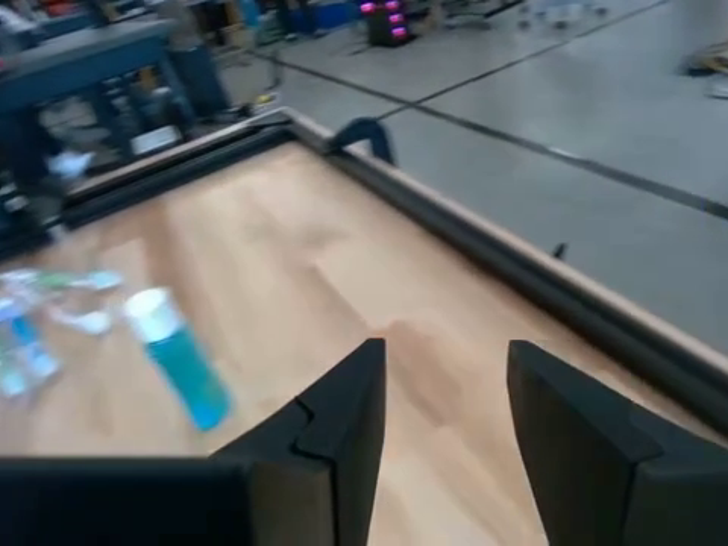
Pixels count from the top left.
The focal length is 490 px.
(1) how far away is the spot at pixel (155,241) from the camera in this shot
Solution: 543 mm
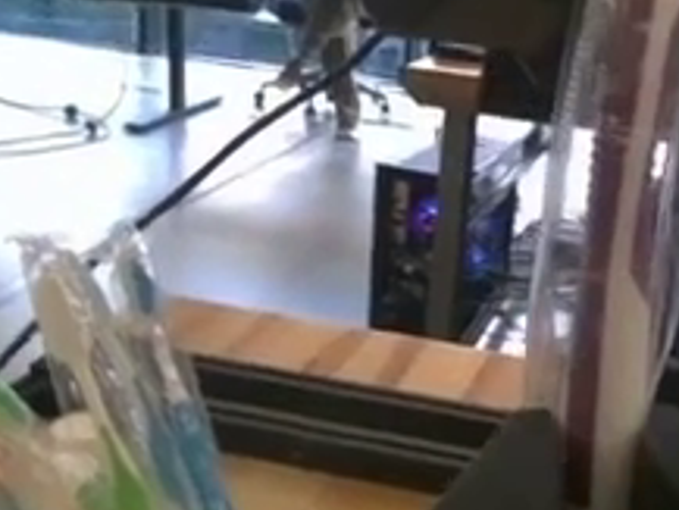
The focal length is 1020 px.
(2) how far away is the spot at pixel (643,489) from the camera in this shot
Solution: 93 mm
